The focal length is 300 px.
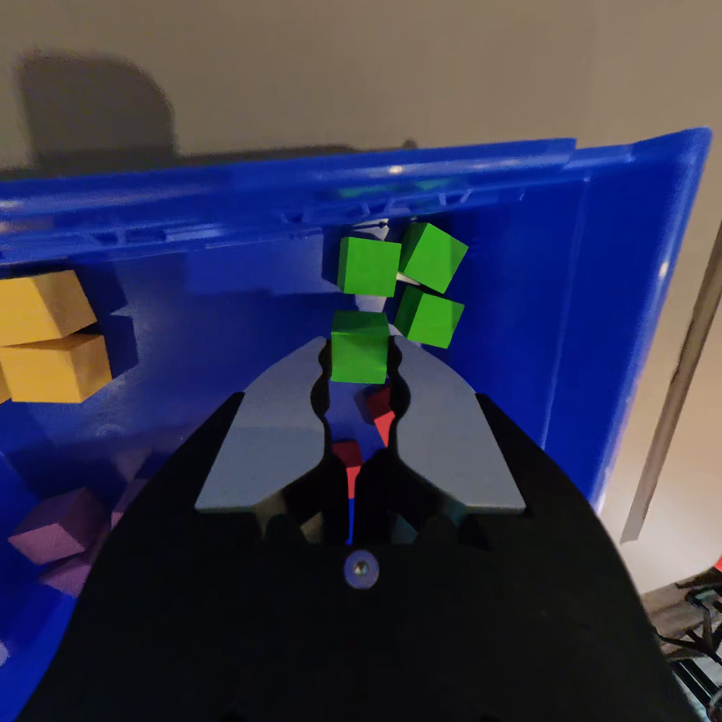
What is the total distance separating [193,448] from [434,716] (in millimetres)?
67

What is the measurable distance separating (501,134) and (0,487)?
322 mm

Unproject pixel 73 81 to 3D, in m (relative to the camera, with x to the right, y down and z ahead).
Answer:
(-0.112, -0.109, 0.118)

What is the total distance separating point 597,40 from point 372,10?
0.112 meters

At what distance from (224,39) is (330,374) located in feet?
0.463

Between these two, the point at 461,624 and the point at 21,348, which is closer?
the point at 461,624

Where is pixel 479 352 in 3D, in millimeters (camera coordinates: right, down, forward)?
(65, -4, 167)

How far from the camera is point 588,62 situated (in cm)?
15.0

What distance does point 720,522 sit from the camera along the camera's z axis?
1.216ft

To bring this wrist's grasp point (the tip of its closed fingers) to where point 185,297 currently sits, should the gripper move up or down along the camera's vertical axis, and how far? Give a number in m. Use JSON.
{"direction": "up", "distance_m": 0.024}

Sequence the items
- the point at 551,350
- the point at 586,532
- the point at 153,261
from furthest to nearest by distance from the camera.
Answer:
the point at 153,261
the point at 551,350
the point at 586,532

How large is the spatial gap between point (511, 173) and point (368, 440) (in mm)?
176

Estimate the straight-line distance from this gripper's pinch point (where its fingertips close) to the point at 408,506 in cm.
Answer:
8.4

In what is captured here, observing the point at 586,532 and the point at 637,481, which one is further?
the point at 637,481

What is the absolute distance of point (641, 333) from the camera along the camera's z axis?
9.0cm

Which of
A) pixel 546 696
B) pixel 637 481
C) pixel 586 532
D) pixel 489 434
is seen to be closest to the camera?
pixel 546 696

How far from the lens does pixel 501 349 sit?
15.0 cm

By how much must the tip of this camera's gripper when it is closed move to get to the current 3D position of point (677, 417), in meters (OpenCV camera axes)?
(0.286, 0.060, 0.130)

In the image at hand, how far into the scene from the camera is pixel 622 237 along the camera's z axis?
8.9 centimetres

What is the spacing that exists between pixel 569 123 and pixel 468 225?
0.081m

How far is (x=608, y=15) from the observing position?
0.144 metres

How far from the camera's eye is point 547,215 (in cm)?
11.0

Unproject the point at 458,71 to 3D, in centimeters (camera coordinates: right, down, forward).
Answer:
(4.6, -13.5, 14.1)

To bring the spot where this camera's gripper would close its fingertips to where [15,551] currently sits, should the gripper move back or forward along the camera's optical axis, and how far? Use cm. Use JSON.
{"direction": "forward", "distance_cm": 2.0}

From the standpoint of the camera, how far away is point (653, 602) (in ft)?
7.254

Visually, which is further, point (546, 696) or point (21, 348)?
point (21, 348)

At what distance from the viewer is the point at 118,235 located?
0.086m
